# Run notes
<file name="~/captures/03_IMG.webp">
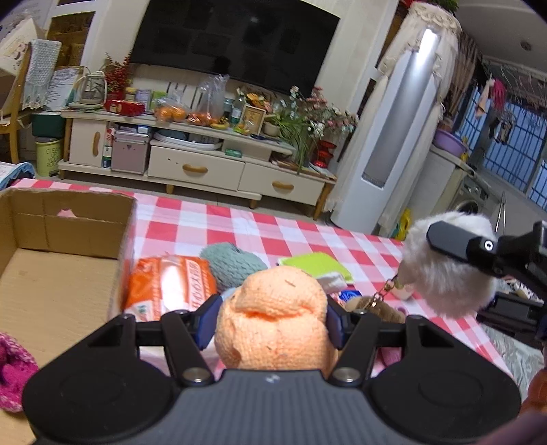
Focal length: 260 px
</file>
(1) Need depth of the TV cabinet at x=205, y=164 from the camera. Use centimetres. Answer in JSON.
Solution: {"estimate_cm": 123.0}
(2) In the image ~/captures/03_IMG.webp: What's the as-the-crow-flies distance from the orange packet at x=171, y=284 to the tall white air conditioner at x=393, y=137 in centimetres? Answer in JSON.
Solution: {"estimate_cm": 144.7}
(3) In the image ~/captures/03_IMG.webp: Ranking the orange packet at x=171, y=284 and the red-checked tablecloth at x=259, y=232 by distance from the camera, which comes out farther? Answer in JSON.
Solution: {"estimate": "red-checked tablecloth"}
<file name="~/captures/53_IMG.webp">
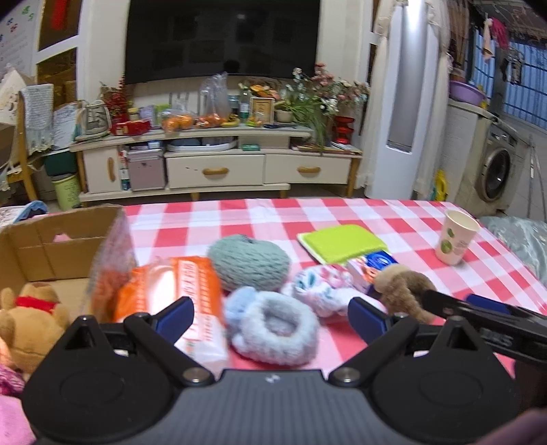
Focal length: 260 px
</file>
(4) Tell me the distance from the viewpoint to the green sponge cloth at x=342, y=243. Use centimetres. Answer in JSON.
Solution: {"estimate_cm": 33.7}
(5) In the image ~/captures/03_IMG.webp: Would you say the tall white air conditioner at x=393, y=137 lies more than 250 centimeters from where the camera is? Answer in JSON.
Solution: {"estimate": false}
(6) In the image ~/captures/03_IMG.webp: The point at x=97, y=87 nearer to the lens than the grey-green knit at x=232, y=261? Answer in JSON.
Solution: {"estimate": false}
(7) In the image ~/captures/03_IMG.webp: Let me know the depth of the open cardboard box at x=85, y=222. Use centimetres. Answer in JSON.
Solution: {"estimate_cm": 24.8}
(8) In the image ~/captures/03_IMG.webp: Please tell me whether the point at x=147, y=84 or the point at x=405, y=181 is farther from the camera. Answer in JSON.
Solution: {"estimate": "point at x=405, y=181"}
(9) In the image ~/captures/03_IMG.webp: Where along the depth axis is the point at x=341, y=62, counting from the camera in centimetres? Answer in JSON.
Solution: {"estimate_cm": 129.5}
